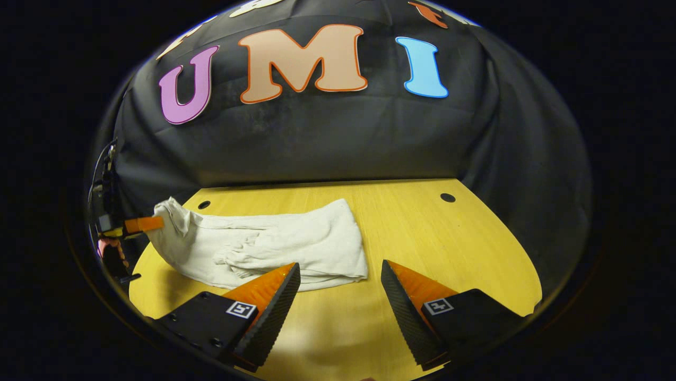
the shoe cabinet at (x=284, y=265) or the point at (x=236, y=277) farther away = No shoe cabinet in view
the point at (x=418, y=158) z distance from camera = 54 centimeters
front-most of the table at (x=423, y=238), the point at (x=243, y=213) = The table at (x=423, y=238)
